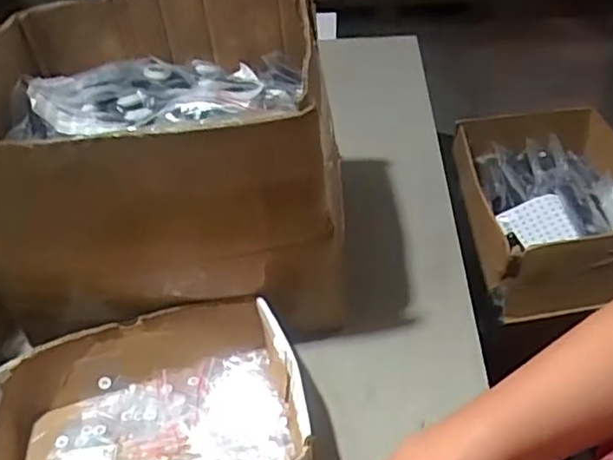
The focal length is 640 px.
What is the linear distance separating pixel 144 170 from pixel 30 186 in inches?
3.65

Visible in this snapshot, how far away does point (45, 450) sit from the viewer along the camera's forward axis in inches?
21.63

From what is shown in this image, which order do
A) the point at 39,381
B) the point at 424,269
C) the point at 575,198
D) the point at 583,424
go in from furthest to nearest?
1. the point at 575,198
2. the point at 424,269
3. the point at 39,381
4. the point at 583,424

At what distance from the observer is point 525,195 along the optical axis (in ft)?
3.216

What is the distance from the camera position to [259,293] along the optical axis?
58.2 cm

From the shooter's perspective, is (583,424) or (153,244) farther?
(153,244)

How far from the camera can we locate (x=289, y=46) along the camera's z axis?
2.435 feet

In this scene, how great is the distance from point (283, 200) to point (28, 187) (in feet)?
0.646

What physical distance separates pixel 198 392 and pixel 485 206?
0.560 meters

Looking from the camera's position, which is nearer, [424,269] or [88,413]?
[88,413]

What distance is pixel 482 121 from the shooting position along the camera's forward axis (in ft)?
3.350

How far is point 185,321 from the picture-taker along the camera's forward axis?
1.926 feet

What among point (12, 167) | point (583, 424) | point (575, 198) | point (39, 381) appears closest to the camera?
point (583, 424)

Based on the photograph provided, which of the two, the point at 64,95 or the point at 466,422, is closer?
the point at 466,422

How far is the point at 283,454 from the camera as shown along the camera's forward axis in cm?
51.9

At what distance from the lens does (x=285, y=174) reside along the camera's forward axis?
1.629ft

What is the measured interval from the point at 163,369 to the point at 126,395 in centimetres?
3.9

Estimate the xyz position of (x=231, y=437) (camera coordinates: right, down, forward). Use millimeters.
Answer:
(-62, 173, 533)

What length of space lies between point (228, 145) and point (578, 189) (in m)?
0.662

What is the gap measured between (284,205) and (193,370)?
191 millimetres

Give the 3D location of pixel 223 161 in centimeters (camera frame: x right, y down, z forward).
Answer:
(-6.2, -5.1, 48.4)

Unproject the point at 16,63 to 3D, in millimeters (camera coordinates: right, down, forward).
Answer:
(-310, -178, 707)

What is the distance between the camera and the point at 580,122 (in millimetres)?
1016
